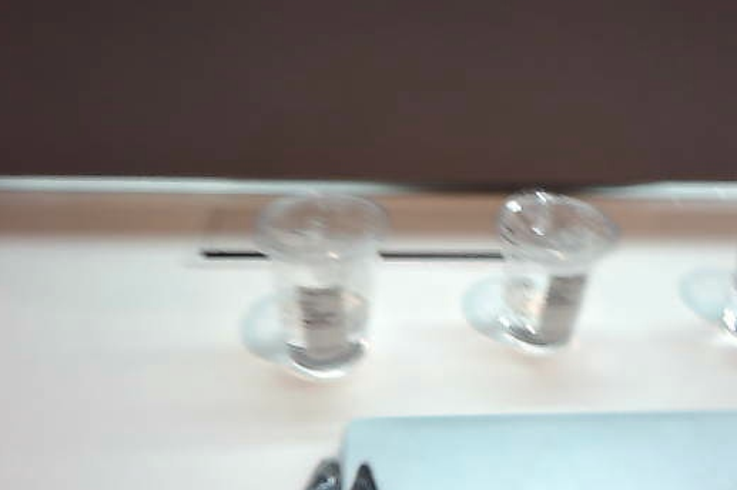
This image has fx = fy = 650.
The sideways direction that takes the gripper away from the coffee cup near [553, 268] is left.
As the camera sees it, getting the coffee cup near [553, 268] to the laptop near [583, 486] takes a move of 0.1 cm right, 12.7 cm down and 7.6 cm back.
